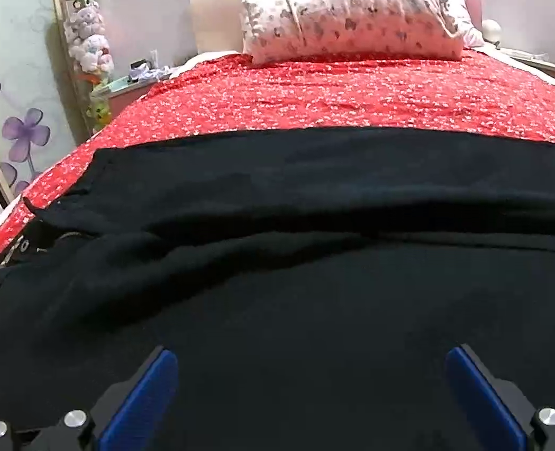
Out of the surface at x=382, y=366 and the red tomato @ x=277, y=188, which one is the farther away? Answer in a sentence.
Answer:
This image doesn't seem to have a red tomato in it.
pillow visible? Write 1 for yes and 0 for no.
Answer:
1
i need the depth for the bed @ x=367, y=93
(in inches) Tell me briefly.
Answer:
Roughly 22.5 inches from the viewpoint.
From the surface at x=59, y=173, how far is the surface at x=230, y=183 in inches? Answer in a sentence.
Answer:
That's roughly 17.4 inches.
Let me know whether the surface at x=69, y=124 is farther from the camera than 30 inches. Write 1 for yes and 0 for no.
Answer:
1
